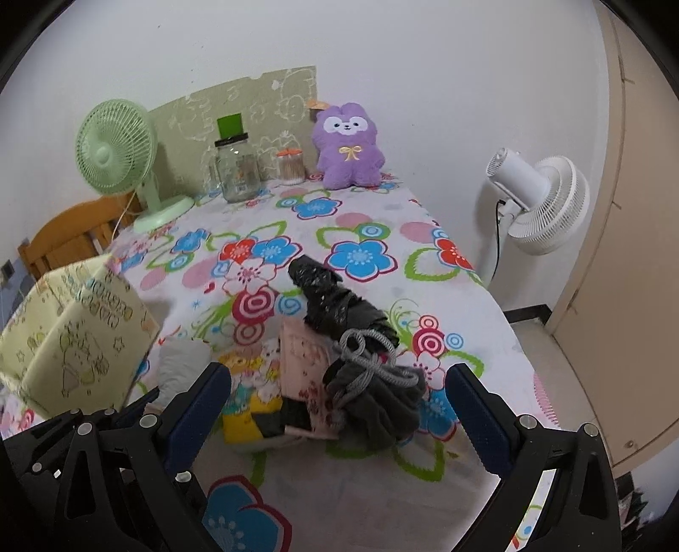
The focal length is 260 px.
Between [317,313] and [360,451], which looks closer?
[360,451]

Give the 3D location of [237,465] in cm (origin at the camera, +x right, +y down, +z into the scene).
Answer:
(-6.4, 11.1, 13.1)

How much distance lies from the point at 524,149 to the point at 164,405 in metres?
0.93

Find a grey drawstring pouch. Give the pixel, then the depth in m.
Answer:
(374, 399), 0.129 m

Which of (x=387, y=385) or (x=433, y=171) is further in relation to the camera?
(x=433, y=171)

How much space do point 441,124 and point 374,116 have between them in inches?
6.91

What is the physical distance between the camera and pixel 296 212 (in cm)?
41.4

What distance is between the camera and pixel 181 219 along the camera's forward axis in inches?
18.68

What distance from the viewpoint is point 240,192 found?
18.87 inches

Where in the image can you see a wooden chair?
[68, 234]

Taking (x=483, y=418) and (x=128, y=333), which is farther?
(x=128, y=333)

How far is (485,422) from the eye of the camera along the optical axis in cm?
7.0

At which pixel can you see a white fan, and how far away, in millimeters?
(539, 199), 453 millimeters

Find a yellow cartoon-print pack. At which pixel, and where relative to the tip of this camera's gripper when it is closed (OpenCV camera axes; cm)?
(251, 382), offset (-5.7, 2.2, 2.6)

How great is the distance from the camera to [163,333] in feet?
0.73

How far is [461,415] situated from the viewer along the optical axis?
90 millimetres

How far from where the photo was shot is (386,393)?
13.2 cm

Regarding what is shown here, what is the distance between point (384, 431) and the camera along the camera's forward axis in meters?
0.12

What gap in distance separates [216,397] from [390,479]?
0.11 metres

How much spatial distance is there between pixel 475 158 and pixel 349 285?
0.61 m

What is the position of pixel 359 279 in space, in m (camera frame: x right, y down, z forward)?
(0.022, -0.012, 0.265)
